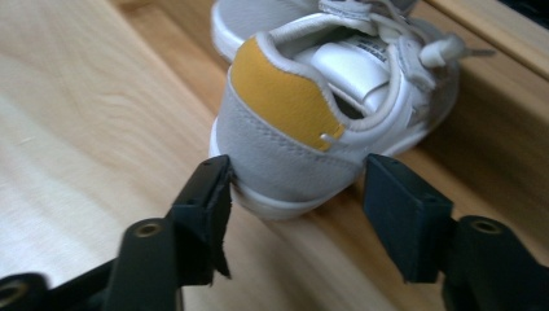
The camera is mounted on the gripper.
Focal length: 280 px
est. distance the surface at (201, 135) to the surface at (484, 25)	24.8 centimeters.
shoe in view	Yes.
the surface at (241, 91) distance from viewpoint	8.4 centimeters.
